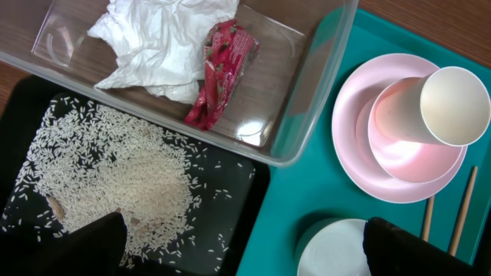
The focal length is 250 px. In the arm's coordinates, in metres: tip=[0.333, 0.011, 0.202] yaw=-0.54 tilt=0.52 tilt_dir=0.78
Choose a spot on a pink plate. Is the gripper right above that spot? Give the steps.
Pink plate: pixel (393, 67)
Going straight down, the gripper lands at: (221, 174)
Gap right in the image: about 0.221 m
Gap up in the image: about 0.138 m
Image right, in the arm's axes = (cos(yaw), sin(yaw)) = (cos(-0.54), sin(-0.54)) = (0.858, -0.514)
Image up, in the arm's axes = (-sin(yaw), cos(yaw)) = (0.514, 0.858)
Move = gap right * image right + gap up * image up = 0.221 * (0.858, -0.514) + 0.138 * (0.514, 0.858) = (0.261, 0.005) m
New position = tip + move = (0.333, 0.011) + (0.261, 0.005) = (0.594, 0.016) m
Distance to move = sqrt(0.261^2 + 0.005^2) = 0.261 m
Lined up (within 0.02 m)? 0.261 >= 0.02, so no
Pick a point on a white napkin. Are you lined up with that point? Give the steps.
White napkin: pixel (154, 30)
Going straight down, the gripper lands at: (221, 174)
Gap right in the image: about -0.074 m
Gap up in the image: about 0.154 m
Image right, in the arm's axes = (cos(yaw), sin(yaw)) = (cos(-0.54), sin(-0.54)) = (0.858, -0.514)
Image up, in the arm's axes = (-sin(yaw), cos(yaw)) = (0.514, 0.858)
Move = gap right * image right + gap up * image up = -0.074 * (0.858, -0.514) + 0.154 * (0.514, 0.858) = (0.016, 0.170) m
New position = tip + move = (0.333, 0.011) + (0.016, 0.170) = (0.349, 0.181) m
Distance to move = sqrt(0.016^2 + 0.170^2) = 0.171 m
Lined up (within 0.02 m)? 0.171 >= 0.02, so no
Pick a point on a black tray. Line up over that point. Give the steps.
Black tray: pixel (225, 217)
Going straight down, the gripper lands at: (221, 174)
Gap right in the image: about 0.006 m
Gap up in the image: about -0.052 m
Image right, in the arm's axes = (cos(yaw), sin(yaw)) = (cos(-0.54), sin(-0.54)) = (0.858, -0.514)
Image up, in the arm's axes = (-sin(yaw), cos(yaw)) = (0.514, 0.858)
Move = gap right * image right + gap up * image up = 0.006 * (0.858, -0.514) + (-0.052) * (0.514, 0.858) = (-0.022, -0.048) m
New position = tip + move = (0.333, 0.011) + (-0.022, -0.048) = (0.311, -0.037) m
Distance to move = sqrt((-0.022)^2 + (-0.048)^2) = 0.053 m
Lined up to begin with (within 0.02 m)? 0.053 >= 0.02, so no
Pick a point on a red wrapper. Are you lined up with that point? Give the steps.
Red wrapper: pixel (231, 45)
Going straight down, the gripper lands at: (221, 174)
Gap right in the image: about 0.007 m
Gap up in the image: about 0.138 m
Image right, in the arm's axes = (cos(yaw), sin(yaw)) = (cos(-0.54), sin(-0.54)) = (0.858, -0.514)
Image up, in the arm's axes = (-sin(yaw), cos(yaw)) = (0.514, 0.858)
Move = gap right * image right + gap up * image up = 0.007 * (0.858, -0.514) + 0.138 * (0.514, 0.858) = (0.077, 0.115) m
New position = tip + move = (0.333, 0.011) + (0.077, 0.115) = (0.410, 0.126) m
Distance to move = sqrt(0.077^2 + 0.115^2) = 0.138 m
Lined up (within 0.02 m)? 0.138 >= 0.02, so no
